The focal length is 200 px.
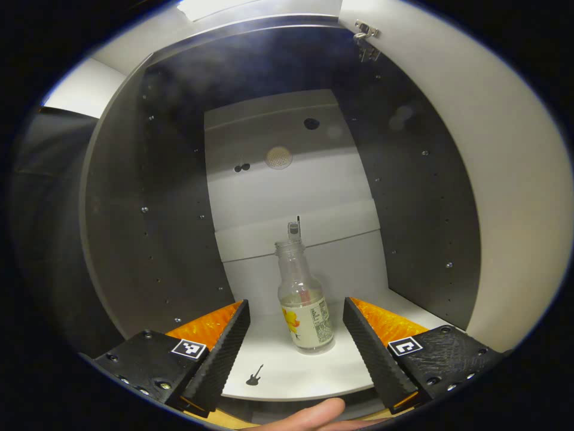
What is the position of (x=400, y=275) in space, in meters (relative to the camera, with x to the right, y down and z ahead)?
(0.209, 0.128, 0.295)

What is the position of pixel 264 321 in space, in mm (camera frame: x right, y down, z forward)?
(-51, 253, 344)

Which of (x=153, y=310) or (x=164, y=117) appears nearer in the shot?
(x=153, y=310)

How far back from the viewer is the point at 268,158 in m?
0.39

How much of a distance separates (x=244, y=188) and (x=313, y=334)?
327mm

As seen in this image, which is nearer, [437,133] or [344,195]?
[437,133]

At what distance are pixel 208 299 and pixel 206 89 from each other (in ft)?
1.53

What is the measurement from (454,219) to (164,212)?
35.9 cm

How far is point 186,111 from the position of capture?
314mm

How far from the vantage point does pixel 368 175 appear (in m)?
0.36

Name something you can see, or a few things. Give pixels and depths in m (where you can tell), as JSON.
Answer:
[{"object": "cabinet", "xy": [157, 197], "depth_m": 0.221}, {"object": "white shelf", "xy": [301, 375]}, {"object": "bottle", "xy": [305, 310], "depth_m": 0.208}]

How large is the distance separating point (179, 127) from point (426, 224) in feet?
1.48

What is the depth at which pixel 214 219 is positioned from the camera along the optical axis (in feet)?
1.27

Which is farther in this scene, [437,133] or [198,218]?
[198,218]

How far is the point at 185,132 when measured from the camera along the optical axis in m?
0.31

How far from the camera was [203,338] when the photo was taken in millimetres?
81

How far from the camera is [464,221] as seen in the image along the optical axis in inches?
5.01

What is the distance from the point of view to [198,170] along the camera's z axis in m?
0.36
